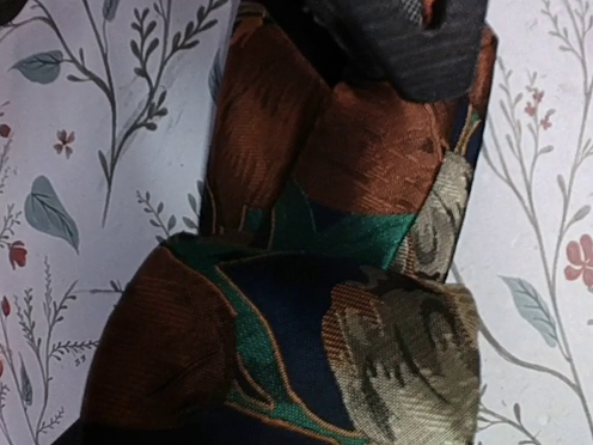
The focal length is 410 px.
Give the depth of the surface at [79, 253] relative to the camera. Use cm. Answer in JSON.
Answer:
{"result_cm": 12.9}
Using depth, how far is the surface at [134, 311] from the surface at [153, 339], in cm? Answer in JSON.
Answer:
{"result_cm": 0.7}
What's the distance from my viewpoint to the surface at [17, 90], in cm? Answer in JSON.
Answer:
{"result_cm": 13.5}
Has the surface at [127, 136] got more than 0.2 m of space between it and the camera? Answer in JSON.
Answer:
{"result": false}
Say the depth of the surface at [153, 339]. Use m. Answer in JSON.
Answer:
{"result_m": 0.062}
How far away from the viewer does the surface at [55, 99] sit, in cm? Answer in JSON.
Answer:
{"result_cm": 13.1}
